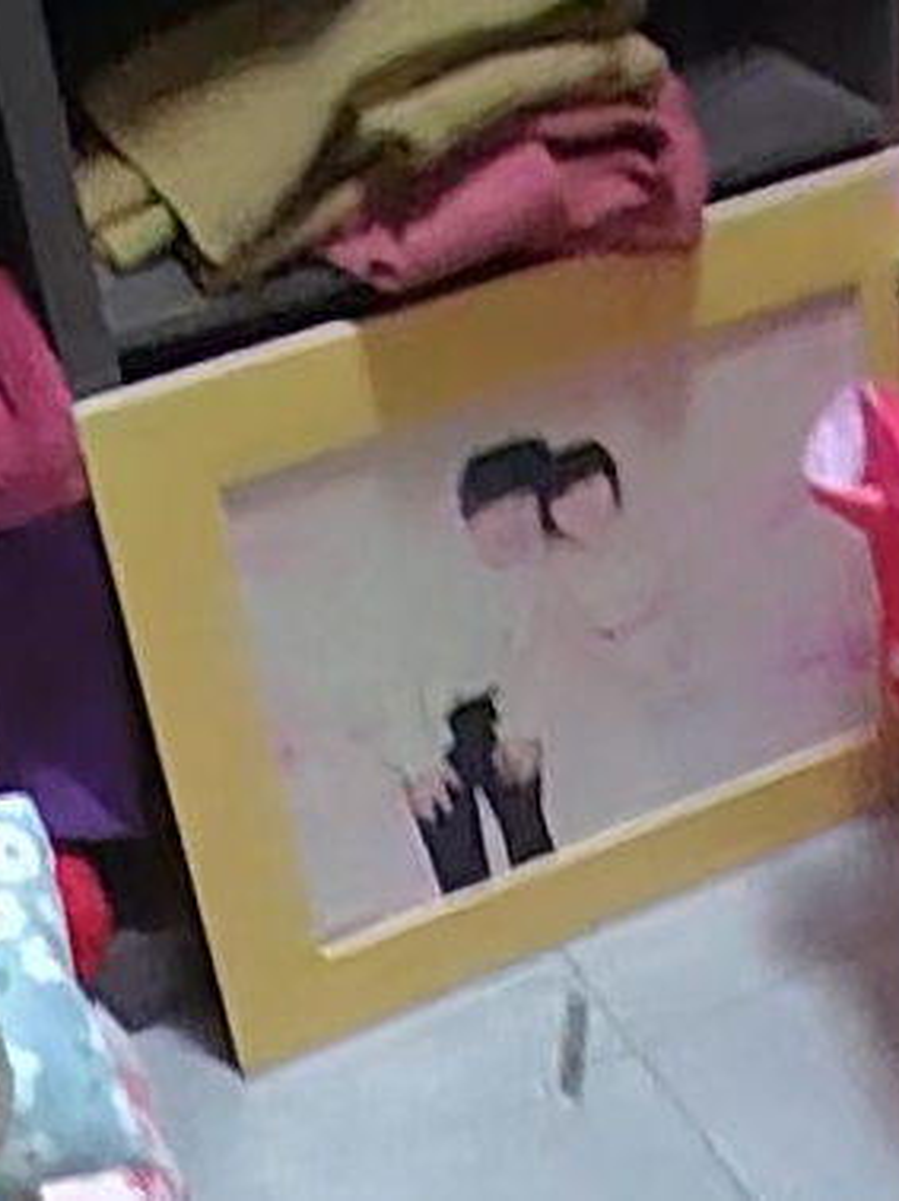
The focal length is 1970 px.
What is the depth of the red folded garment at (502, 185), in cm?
126.3
